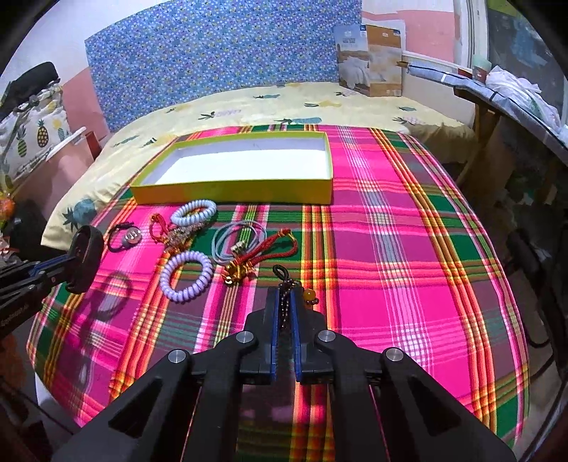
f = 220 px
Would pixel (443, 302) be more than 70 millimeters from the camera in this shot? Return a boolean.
True
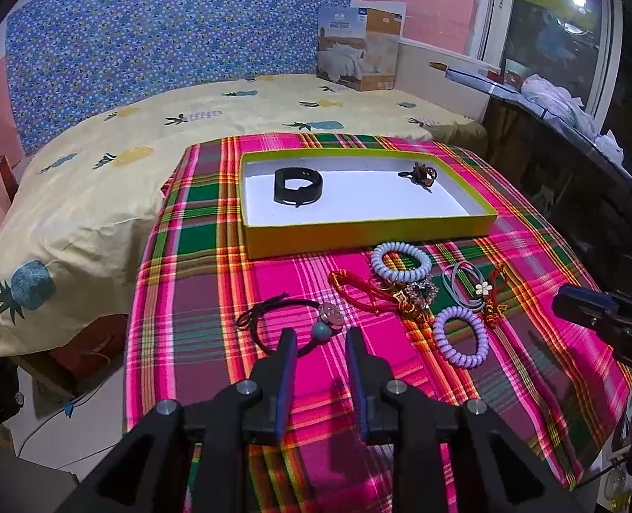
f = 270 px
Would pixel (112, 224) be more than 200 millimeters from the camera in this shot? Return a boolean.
True
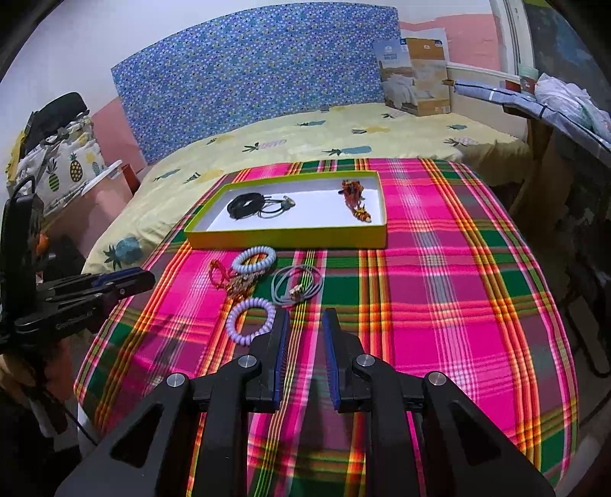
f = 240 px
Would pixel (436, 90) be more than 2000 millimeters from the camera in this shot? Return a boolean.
False
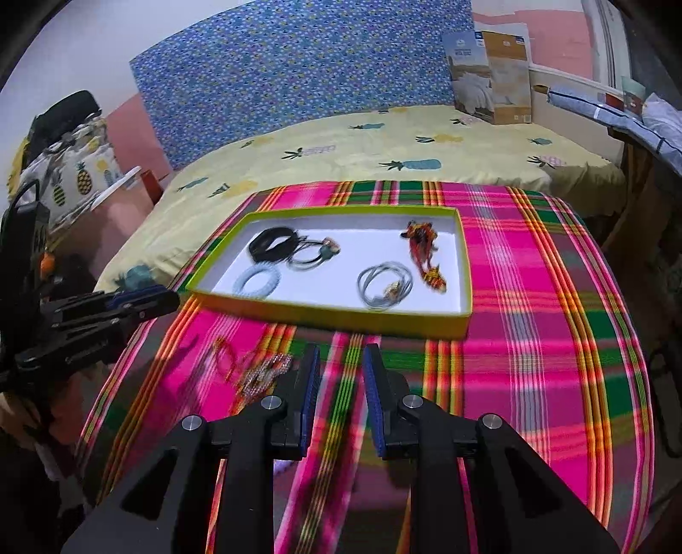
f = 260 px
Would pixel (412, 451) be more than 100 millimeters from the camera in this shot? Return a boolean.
False
